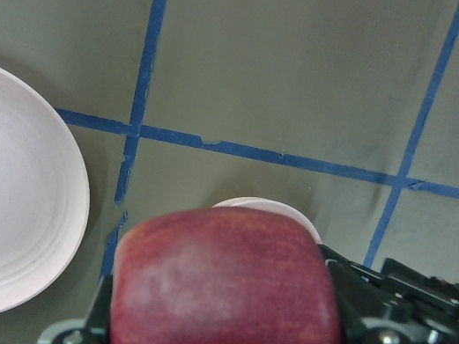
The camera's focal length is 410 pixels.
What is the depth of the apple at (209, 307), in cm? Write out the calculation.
Physical size ≈ 6.6 cm
Endpoints: (111, 307), (336, 307)
Size in the image = 336 - 111 = 225 px
Depth = focal length × physical size / size in the image = 410 × 6.6 / 225 = 12.0 cm
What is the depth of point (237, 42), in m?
0.316
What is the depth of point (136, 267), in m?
0.126
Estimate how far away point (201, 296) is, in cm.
11.4
